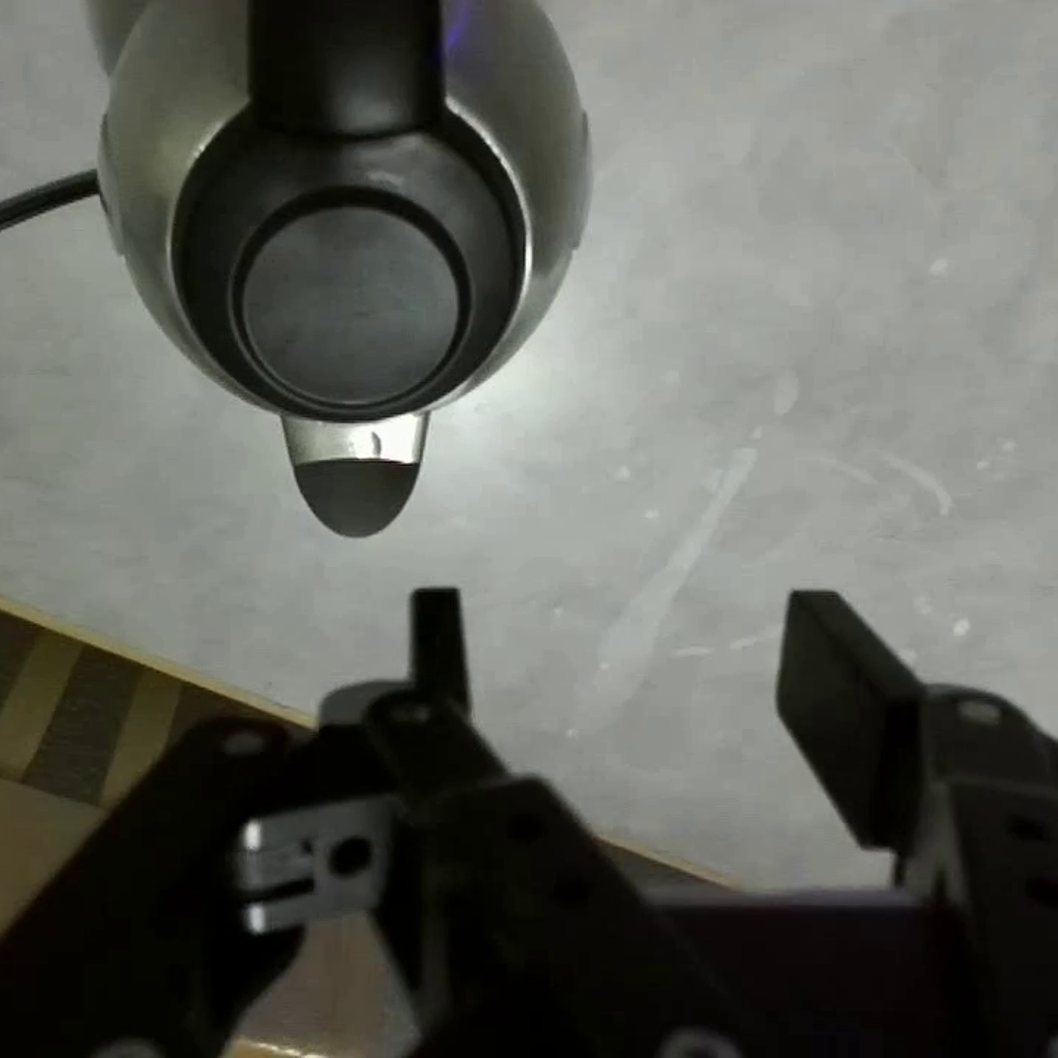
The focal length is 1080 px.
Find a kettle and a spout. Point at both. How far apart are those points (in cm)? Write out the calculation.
Kettle: at (341, 137), depth ≈ 23.9 cm
Spout: at (354, 457), depth ≈ 30.3 cm
Gap in the image plane ≈ 6.7 cm
Depth gap = 30.3 − 23.9 = 6.4 cm
Distance = √(gap in the image plane² + depth gap²) = √(6.7² + 6.4²) = 9.3 cm
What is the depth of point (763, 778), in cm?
65.5
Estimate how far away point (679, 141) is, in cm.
46.8
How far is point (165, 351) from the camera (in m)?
0.497
